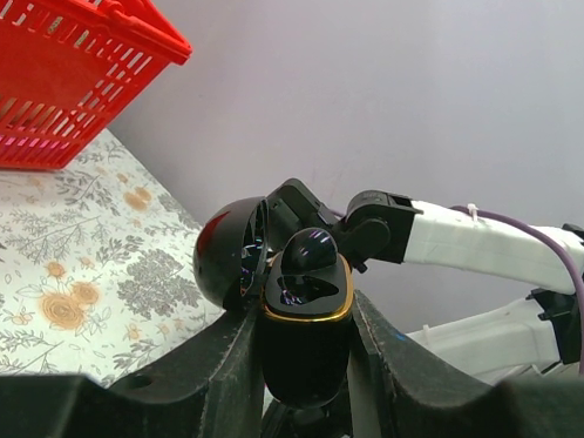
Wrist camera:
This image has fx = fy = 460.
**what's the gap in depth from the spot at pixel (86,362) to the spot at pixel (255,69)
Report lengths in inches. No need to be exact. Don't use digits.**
fourteen inches

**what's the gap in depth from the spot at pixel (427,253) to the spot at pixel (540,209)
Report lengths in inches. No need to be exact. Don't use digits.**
ten inches

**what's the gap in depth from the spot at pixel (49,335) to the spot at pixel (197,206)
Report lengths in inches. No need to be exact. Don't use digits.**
seventeen inches

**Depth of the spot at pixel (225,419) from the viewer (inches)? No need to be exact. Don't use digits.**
three inches

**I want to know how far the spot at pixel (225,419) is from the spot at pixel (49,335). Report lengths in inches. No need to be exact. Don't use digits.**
seventeen inches

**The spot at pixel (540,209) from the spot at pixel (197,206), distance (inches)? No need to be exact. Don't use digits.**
twenty-three inches

